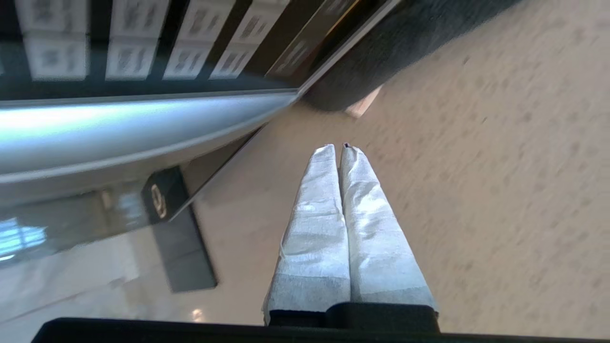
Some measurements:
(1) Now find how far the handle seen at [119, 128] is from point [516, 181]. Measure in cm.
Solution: 17.2
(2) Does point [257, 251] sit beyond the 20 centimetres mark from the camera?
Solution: Yes
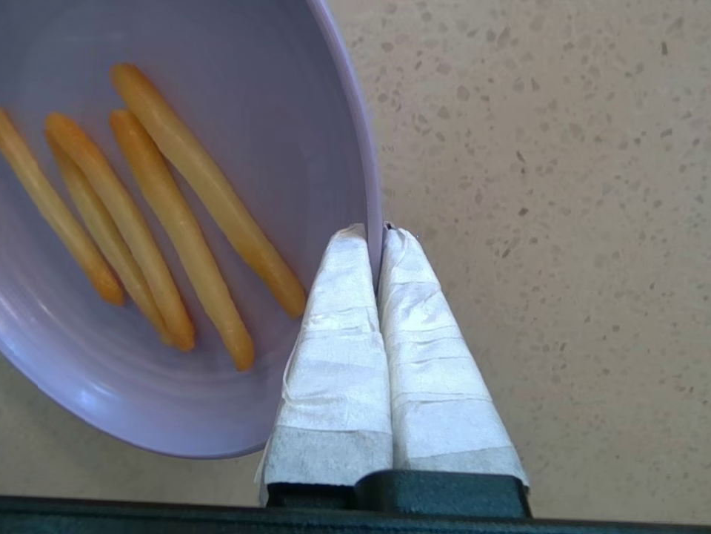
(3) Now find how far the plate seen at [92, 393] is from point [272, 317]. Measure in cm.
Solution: 9.0
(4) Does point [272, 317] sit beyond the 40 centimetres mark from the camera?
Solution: No
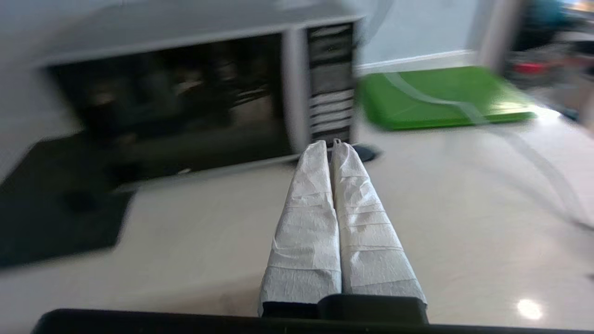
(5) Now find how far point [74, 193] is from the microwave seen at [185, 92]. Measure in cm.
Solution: 37.0
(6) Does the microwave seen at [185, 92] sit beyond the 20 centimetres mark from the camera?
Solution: Yes
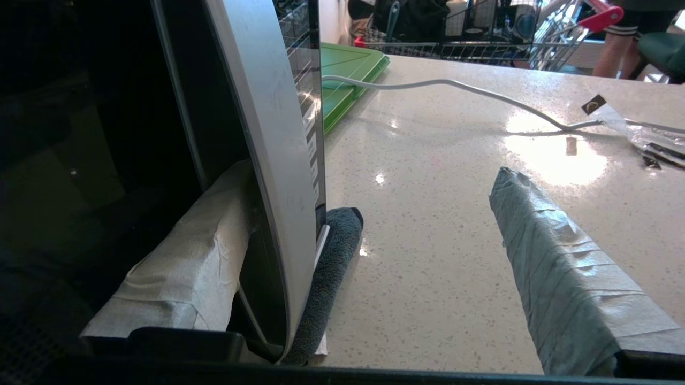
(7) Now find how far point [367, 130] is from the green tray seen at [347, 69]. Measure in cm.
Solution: 18.0
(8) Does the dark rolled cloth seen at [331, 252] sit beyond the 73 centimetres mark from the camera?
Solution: No
